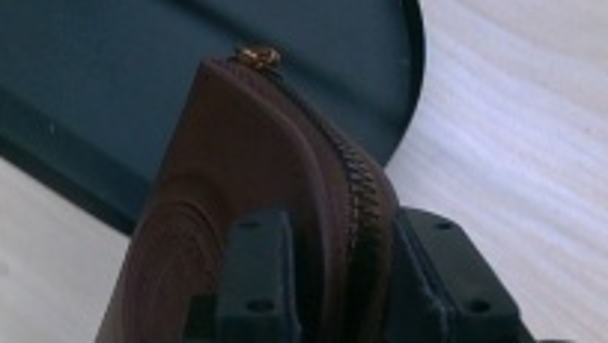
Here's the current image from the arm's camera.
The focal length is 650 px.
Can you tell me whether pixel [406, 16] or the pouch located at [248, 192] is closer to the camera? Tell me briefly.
Looks like the pouch located at [248, 192].
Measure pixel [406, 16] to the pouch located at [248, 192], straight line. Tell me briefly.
Roughly 176 mm.
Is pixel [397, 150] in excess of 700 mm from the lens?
No
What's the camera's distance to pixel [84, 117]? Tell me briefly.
274 mm or so.
